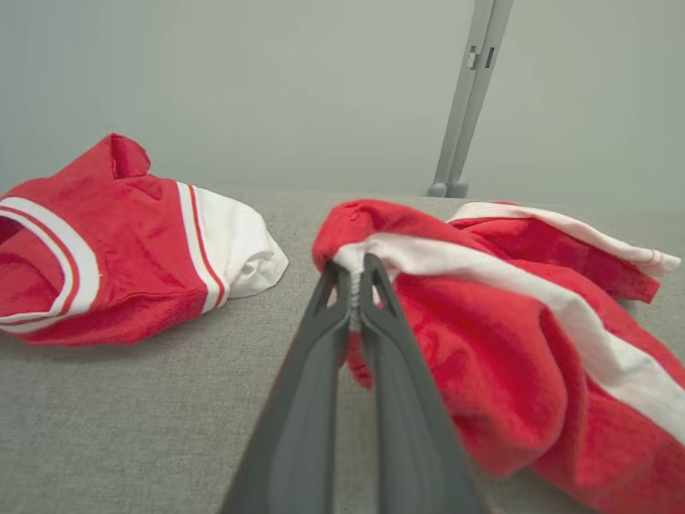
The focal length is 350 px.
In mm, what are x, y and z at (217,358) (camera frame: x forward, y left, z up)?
(207, 74, -60)

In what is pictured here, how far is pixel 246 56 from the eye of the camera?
0.55 meters

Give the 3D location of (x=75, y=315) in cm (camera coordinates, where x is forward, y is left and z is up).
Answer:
(17.6, 13.7, -3.0)

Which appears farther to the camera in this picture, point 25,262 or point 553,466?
point 25,262

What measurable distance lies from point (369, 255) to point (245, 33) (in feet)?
1.88

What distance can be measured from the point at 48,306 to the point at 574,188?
91.2 cm

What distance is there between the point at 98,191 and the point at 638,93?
89.0 cm

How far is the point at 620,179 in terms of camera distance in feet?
2.49

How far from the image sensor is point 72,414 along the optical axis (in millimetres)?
177

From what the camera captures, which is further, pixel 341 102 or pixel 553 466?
pixel 341 102

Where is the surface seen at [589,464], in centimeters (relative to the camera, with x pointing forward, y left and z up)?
(13.6, -9.9, -8.3)

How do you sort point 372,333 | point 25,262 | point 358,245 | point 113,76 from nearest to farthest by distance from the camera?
point 372,333 → point 358,245 → point 25,262 → point 113,76

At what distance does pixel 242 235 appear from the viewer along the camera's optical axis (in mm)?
252

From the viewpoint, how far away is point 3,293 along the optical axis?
186mm

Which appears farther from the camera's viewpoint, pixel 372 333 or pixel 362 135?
pixel 362 135

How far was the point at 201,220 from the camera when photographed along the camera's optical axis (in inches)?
9.65

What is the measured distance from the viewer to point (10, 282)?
19.0 cm

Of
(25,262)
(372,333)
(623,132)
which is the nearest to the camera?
(372,333)

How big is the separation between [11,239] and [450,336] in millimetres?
244

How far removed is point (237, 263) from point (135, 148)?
0.17m

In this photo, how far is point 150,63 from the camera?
21.20 inches

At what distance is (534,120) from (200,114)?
625mm

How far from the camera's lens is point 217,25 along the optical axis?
1.688 feet
